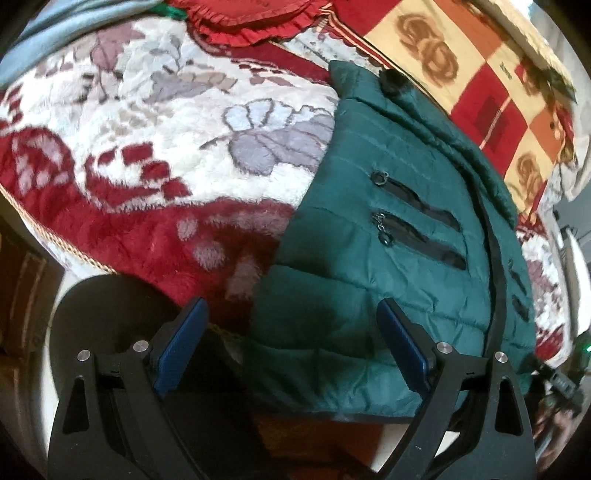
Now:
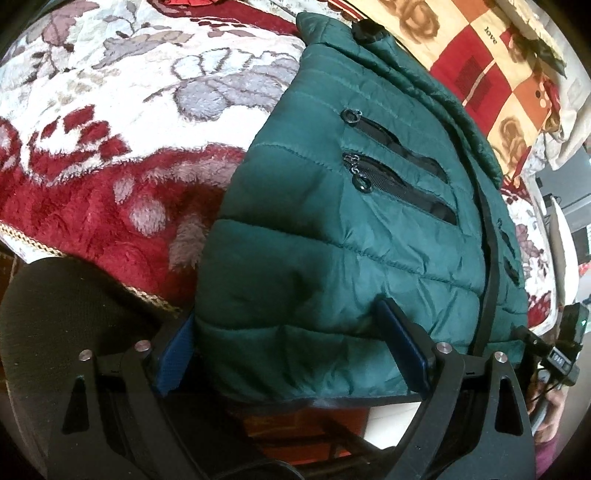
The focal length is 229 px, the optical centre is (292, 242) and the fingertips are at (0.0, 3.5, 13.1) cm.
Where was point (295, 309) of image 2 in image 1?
[328, 336]
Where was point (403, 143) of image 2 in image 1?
[422, 198]
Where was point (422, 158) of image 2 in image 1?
[438, 211]
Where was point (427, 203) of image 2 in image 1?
[439, 253]
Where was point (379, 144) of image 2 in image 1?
[401, 201]
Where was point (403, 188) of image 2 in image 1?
[419, 242]
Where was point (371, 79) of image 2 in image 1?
[397, 135]
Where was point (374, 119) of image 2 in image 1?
[398, 178]
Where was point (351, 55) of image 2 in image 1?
[379, 109]
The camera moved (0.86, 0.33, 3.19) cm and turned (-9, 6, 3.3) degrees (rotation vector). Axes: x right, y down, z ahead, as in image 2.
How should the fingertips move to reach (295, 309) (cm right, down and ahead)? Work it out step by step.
Same point in image 1: (328, 336)
Lens distortion: too large to triangulate
Estimated depth ≈ 9.8 cm
Right of the camera = (x - centre x) · depth / focal length = (295 - 292) · 9.8 / 229 = 0.1 cm
Down from the camera = (y - centre y) · depth / focal length = (309 - 242) · 9.8 / 229 = 2.9 cm
Offset = (right, down, depth) - fingertips = (0.1, 2.9, 9.8) - (0.0, 3.5, 13.1) = (0.1, -0.6, -3.3) cm
Would the fingertips close on that exact spot? maybe
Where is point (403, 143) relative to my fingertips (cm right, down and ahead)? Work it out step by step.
Same point in image 1: (422, 198)
Lens distortion: too large to triangulate
Estimated depth ≈ 15.5 cm
Right of the camera ≈ 8.9 cm
Down from the camera ≈ -7.9 cm
Offset = (right, down, depth) - fingertips = (8.9, -7.9, 15.5) - (0.0, 3.5, 13.1) = (8.9, -11.4, 2.4) cm
Would the fingertips close on that exact spot? no
